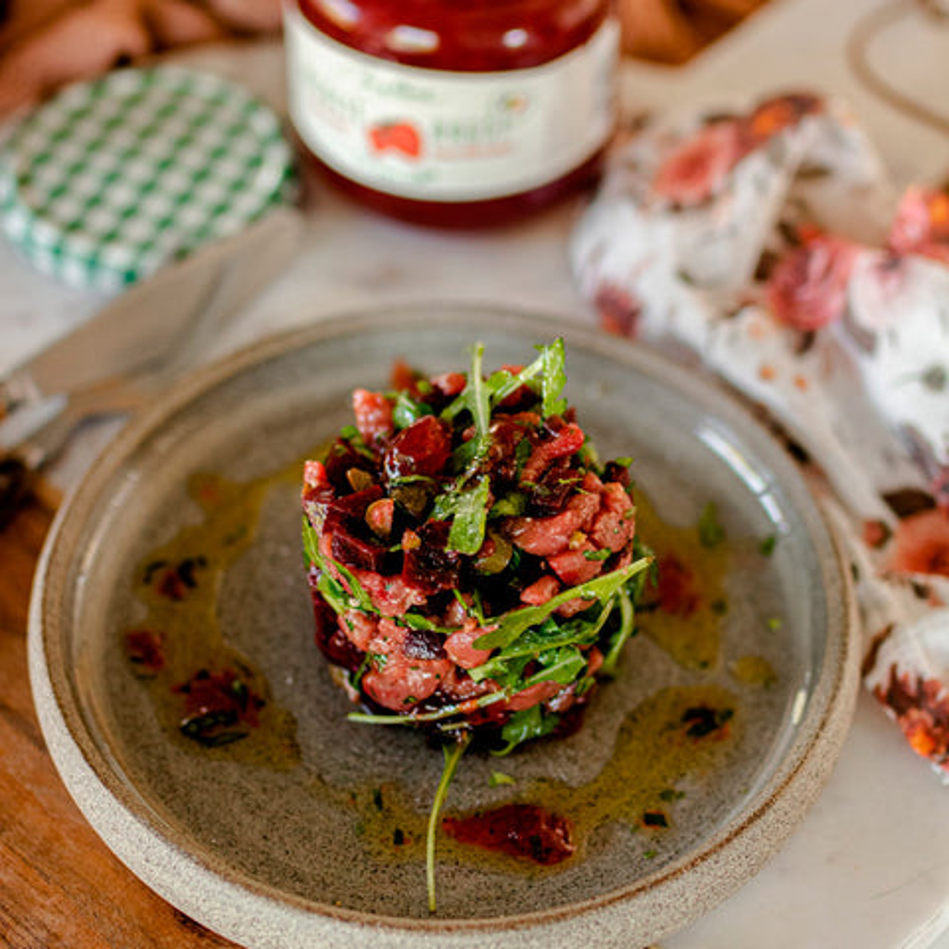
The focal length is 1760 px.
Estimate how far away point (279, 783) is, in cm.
39.3
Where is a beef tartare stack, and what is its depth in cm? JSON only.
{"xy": [469, 554], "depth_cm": 36.1}
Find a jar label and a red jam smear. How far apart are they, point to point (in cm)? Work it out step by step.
Jar label: pixel (447, 115), depth: about 48.3 cm
Red jam smear: pixel (517, 833), depth: about 38.3 cm
Difference in the image plane: about 17.8 cm
Depth difference = 48.3 - 38.3 = 10.0 cm
Straight-line distance = sqrt(difference in the image plane^2 + depth difference^2) = sqrt(17.8^2 + 10.0^2) = 20.4 cm
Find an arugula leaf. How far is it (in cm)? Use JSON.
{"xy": [552, 603], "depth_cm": 36.5}
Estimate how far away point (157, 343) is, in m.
0.480
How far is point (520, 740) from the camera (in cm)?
39.8
